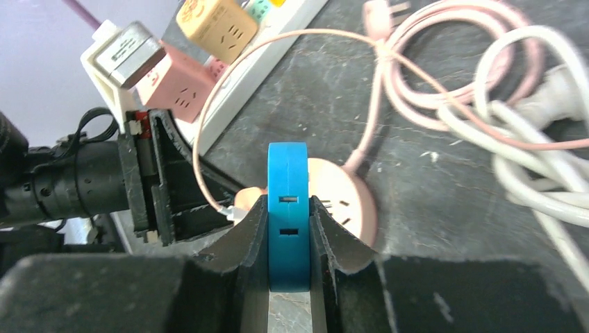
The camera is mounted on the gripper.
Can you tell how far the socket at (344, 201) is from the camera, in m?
0.225 metres.

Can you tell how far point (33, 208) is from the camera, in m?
0.206 metres.

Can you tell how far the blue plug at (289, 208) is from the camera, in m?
0.117 metres.

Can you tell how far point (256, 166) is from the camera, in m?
0.327 metres.

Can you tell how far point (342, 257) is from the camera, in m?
0.075 metres.

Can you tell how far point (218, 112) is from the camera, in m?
0.344 metres.

